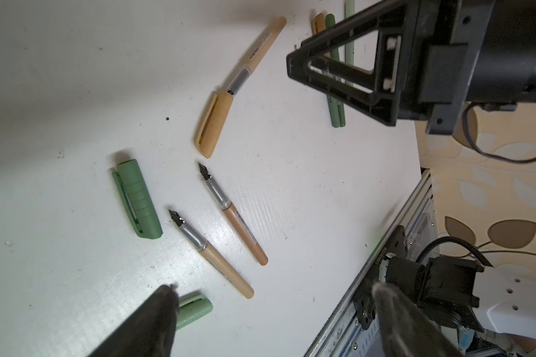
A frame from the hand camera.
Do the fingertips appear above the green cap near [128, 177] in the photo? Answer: No.
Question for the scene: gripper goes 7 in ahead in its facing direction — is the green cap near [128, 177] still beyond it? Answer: No.
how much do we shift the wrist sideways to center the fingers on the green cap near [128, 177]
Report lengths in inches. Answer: 4.0 in left.
